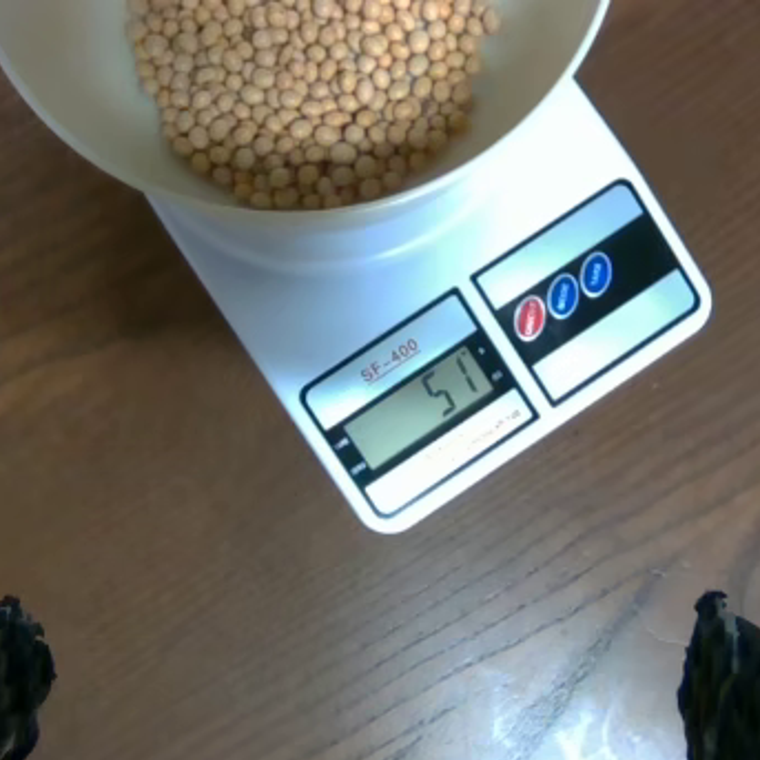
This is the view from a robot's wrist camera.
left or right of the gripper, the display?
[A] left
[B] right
B

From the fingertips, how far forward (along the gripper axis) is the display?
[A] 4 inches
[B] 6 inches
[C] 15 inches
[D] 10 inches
B

